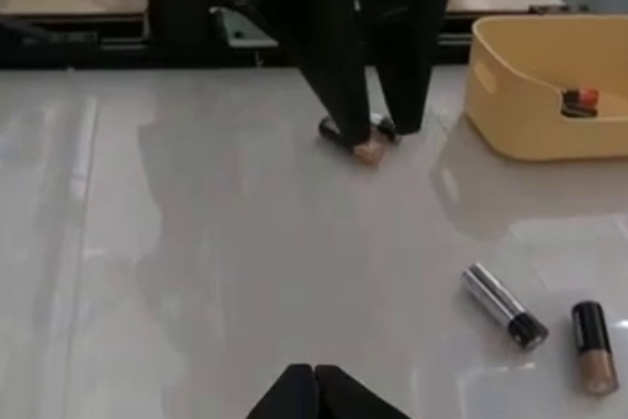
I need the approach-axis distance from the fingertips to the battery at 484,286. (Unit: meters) 0.184
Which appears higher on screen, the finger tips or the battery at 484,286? the battery at 484,286
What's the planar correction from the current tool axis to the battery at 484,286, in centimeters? right by 10.6, then down by 4.7
